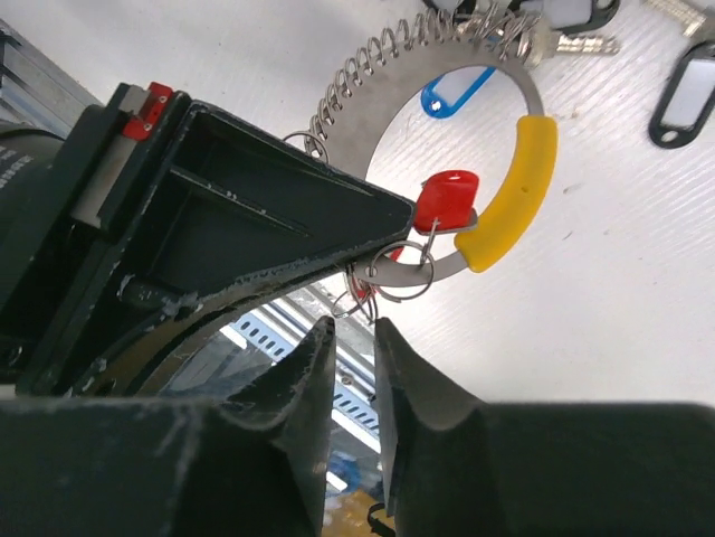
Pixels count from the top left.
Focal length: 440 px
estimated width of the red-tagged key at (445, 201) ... 0.7 inches
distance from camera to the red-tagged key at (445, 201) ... 5.8 inches
